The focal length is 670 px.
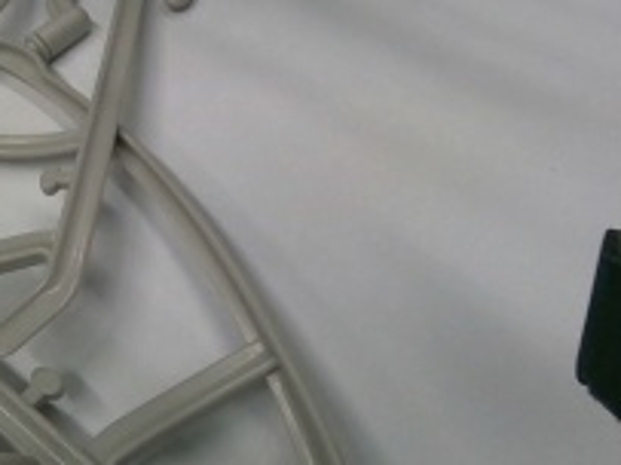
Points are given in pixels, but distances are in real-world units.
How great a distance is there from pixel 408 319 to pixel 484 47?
0.395ft

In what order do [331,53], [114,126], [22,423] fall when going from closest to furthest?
[22,423]
[114,126]
[331,53]

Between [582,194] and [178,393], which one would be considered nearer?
[178,393]

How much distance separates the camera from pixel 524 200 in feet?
0.717

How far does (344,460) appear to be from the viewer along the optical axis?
6.67 inches

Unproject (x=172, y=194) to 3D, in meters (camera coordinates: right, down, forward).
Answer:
(-0.046, -0.013, 0.216)

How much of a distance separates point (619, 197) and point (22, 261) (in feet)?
0.605

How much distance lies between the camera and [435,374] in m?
0.185

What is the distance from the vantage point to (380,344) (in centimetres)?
18.9

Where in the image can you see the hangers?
[68,178]

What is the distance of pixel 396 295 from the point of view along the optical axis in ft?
0.650

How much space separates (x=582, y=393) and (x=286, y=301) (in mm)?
78

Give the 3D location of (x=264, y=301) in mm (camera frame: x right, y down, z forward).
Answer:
(-14, 20, 196)

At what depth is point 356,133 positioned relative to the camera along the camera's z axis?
0.769 ft

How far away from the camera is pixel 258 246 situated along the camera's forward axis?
0.207 m

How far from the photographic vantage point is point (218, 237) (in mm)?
208

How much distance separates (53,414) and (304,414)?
67 millimetres

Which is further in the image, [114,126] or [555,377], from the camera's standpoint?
[114,126]
